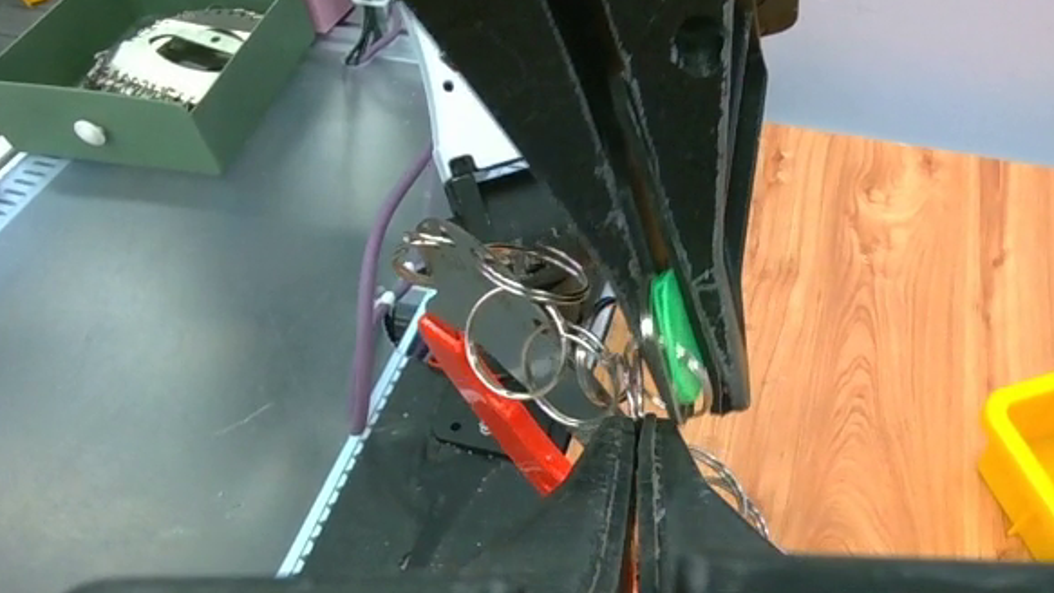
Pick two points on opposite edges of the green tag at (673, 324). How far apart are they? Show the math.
Physical span ≈ 2.4 cm
Edges: (661, 275), (694, 402)
Span in the image = √((694 - 661)² + (402 - 275)²) = 131 px
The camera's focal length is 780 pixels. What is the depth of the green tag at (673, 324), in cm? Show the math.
Depth = focal length × physical span / span in the image = 780 × 2.4 / 131 = 14.3 cm
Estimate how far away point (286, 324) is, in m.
0.525
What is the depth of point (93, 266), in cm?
55.6
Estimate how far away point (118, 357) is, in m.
0.509
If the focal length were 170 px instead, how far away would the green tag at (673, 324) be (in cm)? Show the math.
Depth = focal length × physical span / span in the image = 170 × 2.4 / 131 = 3.1 cm
